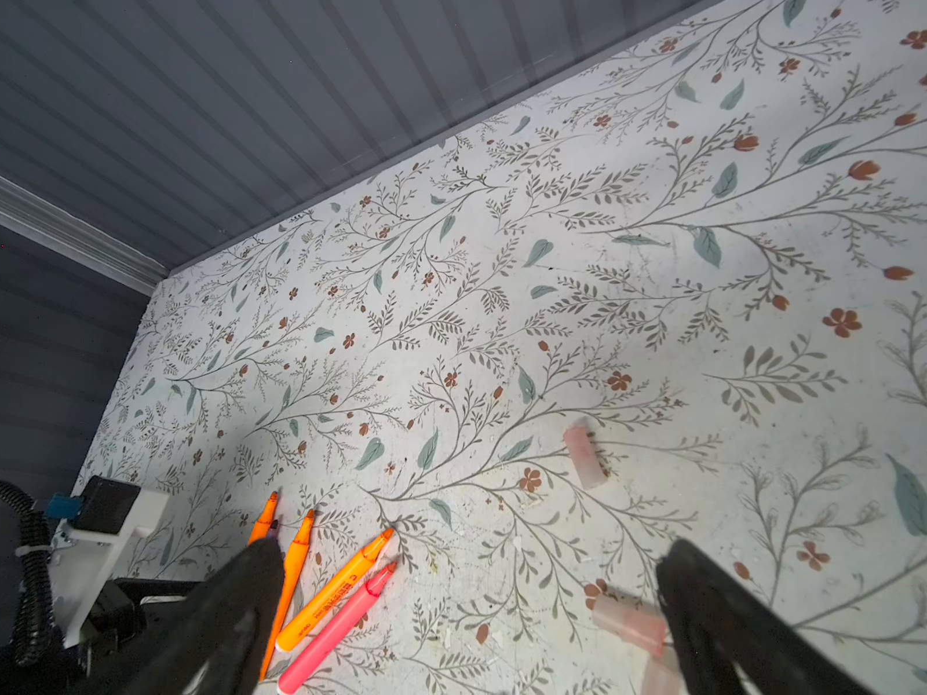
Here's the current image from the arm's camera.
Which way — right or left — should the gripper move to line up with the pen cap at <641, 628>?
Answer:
Right
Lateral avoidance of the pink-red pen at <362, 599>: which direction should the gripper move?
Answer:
Right
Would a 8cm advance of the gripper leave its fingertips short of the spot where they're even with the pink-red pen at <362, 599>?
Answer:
Yes
